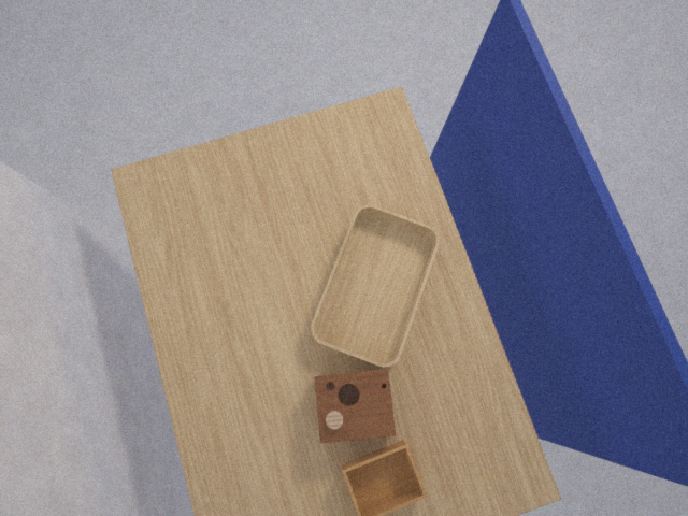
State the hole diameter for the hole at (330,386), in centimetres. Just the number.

1.7

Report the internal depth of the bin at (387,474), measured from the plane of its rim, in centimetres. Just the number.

5.6

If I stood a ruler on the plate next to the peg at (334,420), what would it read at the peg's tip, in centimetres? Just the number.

1.3

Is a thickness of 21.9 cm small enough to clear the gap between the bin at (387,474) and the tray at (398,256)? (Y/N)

N

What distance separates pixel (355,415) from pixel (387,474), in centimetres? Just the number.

14.9

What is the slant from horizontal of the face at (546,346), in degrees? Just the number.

90

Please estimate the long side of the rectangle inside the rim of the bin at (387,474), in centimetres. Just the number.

11.9

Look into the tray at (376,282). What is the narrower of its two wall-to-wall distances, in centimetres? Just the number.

17.3

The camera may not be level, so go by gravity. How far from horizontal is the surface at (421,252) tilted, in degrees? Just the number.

0

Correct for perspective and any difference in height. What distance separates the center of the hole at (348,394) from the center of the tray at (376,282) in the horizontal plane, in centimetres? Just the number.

22.4

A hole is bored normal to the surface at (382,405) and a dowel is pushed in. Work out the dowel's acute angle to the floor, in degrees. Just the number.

90

